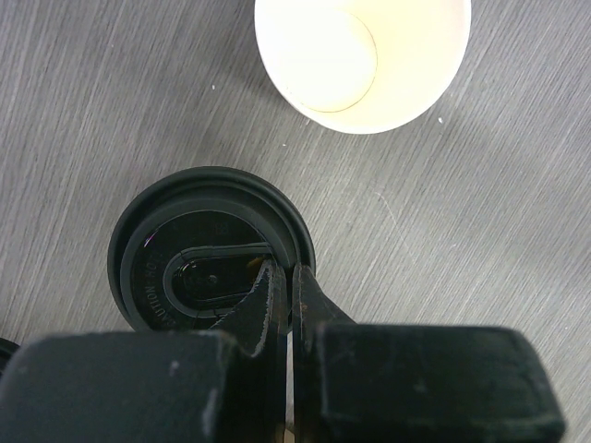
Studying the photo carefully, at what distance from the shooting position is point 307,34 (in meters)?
0.224

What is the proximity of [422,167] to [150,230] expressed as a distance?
18.9 cm

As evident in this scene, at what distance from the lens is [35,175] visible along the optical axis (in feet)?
0.766

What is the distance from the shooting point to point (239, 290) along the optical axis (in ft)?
0.488

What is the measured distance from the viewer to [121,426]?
0.095 ft

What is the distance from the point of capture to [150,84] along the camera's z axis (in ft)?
0.745

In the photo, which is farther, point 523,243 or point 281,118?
point 523,243

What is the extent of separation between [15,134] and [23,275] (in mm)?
95

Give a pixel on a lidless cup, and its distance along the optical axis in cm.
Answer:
(362, 55), 22.8 cm

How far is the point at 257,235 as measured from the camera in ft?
0.470

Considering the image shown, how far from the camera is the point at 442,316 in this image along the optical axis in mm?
282

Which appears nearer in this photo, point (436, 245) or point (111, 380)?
point (111, 380)

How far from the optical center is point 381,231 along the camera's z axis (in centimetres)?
26.2

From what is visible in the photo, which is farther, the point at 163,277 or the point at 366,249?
the point at 366,249

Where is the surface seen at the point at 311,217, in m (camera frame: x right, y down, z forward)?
(0.011, -0.004, 0.255)

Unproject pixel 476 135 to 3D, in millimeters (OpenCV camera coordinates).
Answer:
(126, -62, 251)

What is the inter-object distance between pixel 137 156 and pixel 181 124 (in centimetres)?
3.6

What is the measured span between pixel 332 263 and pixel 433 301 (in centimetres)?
8.6
